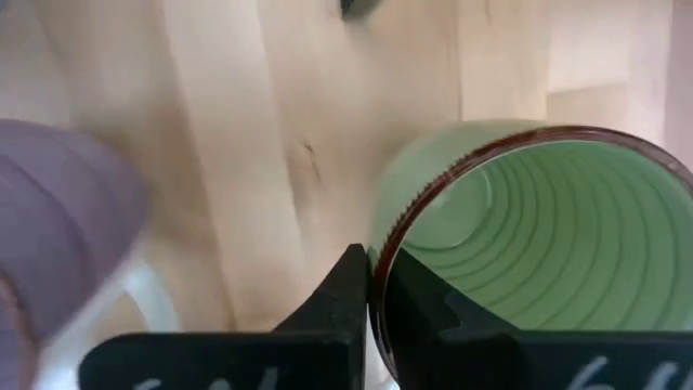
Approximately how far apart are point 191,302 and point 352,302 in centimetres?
15.1

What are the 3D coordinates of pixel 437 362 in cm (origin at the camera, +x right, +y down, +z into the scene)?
(1.6, 2.9, 6.0)

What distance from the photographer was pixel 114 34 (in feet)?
0.49

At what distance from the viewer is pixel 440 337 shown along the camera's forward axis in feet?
0.19

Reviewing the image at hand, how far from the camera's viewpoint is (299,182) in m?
0.18

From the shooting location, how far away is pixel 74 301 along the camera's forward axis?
0.10m

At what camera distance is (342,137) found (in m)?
0.17

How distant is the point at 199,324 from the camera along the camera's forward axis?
19.1cm

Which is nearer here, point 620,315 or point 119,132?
point 620,315

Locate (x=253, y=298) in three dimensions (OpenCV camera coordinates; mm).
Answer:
(-49, 56, 191)

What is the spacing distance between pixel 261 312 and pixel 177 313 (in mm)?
45

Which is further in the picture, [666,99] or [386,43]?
[666,99]

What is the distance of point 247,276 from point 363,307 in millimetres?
134

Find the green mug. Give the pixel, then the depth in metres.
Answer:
[532, 244], 0.142 metres

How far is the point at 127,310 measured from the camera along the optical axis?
184mm

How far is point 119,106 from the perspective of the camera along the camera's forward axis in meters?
0.16

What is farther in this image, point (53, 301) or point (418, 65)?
point (418, 65)

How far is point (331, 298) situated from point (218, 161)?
122mm
